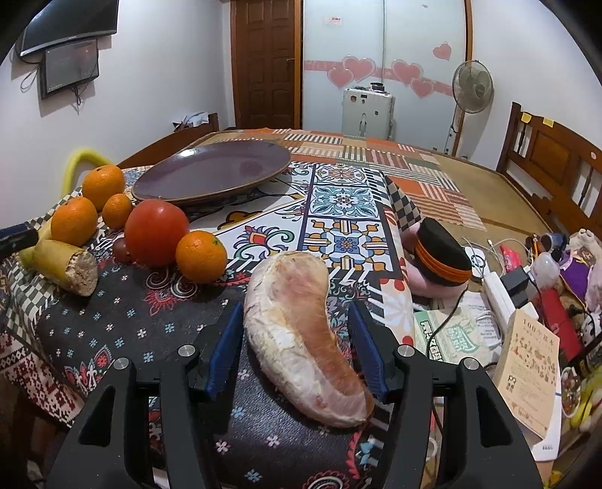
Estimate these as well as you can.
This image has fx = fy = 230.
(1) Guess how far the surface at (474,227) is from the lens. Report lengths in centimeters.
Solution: Roughly 53.1 centimeters
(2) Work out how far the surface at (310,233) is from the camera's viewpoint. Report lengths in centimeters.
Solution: Roughly 18.5 centimeters
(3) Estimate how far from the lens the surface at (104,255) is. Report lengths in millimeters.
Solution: Roughly 161 millimeters
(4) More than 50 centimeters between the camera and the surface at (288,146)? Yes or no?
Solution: Yes
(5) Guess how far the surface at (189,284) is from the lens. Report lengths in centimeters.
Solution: Roughly 14.3 centimeters
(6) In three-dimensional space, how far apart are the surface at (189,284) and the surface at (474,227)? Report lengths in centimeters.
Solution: Roughly 72.0 centimeters
